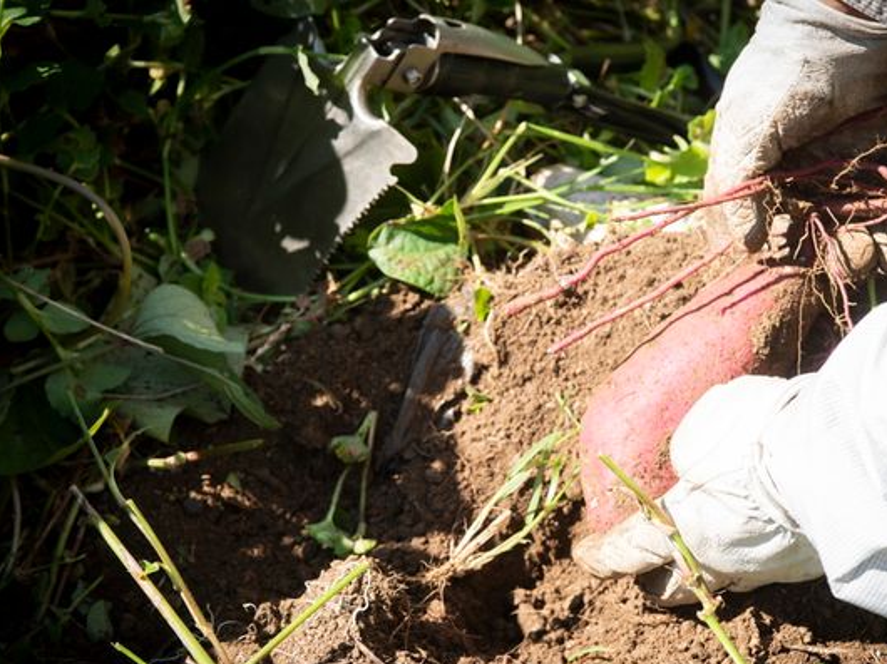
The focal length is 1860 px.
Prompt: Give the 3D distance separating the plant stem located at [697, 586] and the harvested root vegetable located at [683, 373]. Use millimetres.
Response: 118 mm

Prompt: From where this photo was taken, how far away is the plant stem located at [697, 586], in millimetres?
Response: 883 mm

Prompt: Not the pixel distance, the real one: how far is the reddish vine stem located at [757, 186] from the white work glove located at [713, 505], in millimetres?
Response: 170 mm

